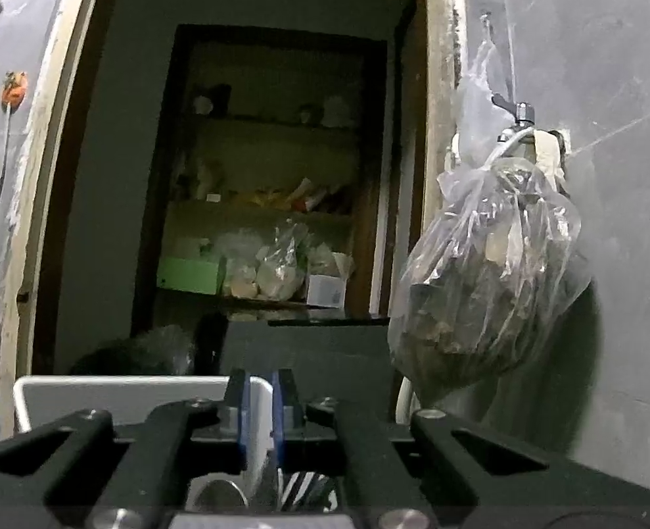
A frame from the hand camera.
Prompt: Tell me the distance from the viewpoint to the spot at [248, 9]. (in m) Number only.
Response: 1.95

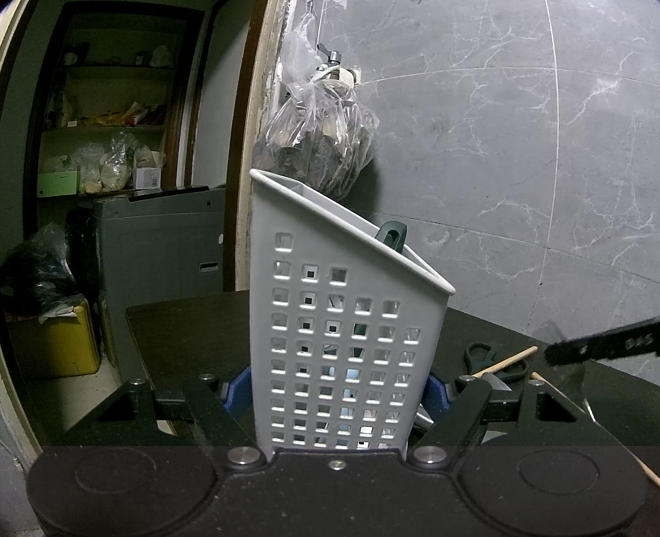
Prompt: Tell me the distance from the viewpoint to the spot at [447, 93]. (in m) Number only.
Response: 0.49

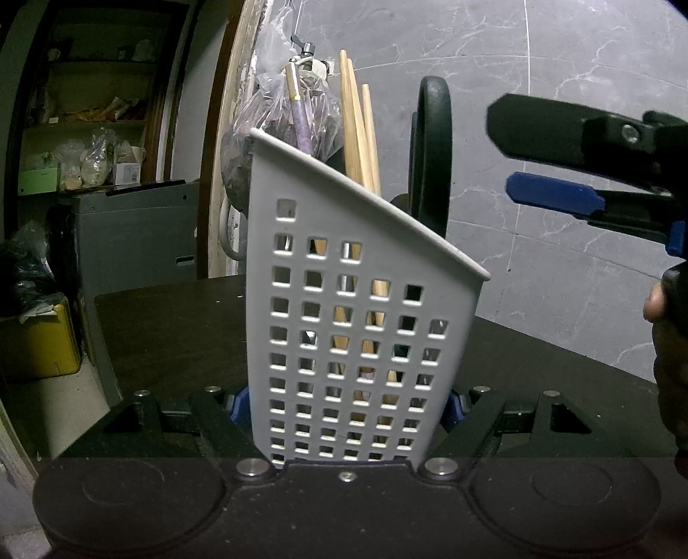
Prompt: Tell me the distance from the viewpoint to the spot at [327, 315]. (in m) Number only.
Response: 0.10

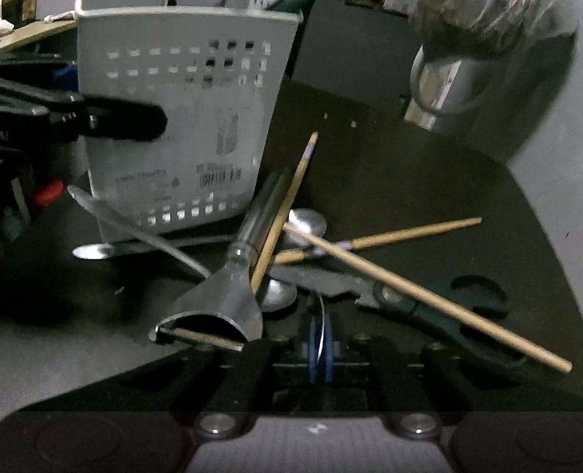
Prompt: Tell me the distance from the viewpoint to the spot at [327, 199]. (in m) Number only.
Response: 0.28

